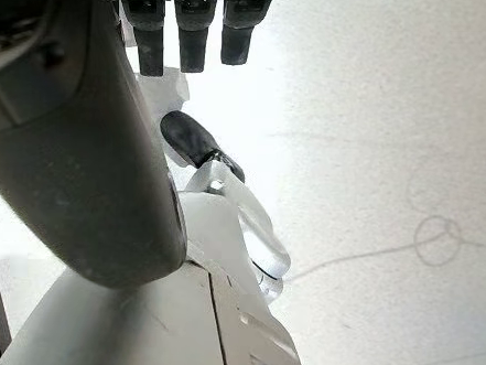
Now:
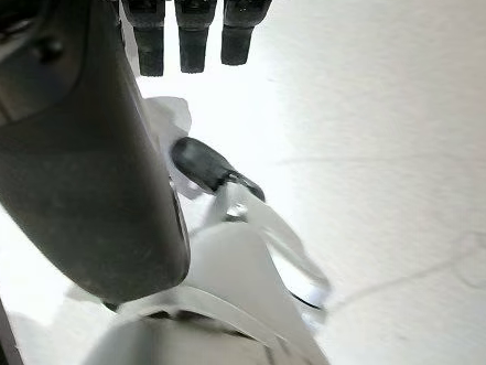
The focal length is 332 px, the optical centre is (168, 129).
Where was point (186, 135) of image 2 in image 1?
[179, 107]
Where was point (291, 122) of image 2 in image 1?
[283, 113]
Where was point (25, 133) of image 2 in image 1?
on the gripper
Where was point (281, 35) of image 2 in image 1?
[290, 24]
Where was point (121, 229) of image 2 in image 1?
on the gripper
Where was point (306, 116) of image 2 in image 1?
[299, 109]
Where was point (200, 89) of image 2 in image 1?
hidden
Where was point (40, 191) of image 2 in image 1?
on the gripper
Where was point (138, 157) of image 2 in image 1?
on the gripper
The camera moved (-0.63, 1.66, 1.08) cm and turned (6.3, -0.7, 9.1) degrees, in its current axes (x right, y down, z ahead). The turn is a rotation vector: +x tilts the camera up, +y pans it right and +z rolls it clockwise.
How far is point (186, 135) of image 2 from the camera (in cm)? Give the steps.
Match in image 1: (179, 107)
Lens distortion: small
Corrected for the turn = (179, 107) rotated by (-6.3, 0.7, -9.1) degrees = (182, 142)
Shift in y = 142 - 135 = 7 px, too small to triangulate
Depth by eye ~ 64.3 cm
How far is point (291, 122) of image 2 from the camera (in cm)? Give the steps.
Match in image 1: (283, 113)
Lens distortion: small
Corrected for the turn = (283, 113) rotated by (-6.3, 0.7, -9.1) degrees = (286, 131)
Shift in y = 131 - 122 = 9 px, too small to triangulate
Depth by eye ~ 62.9 cm
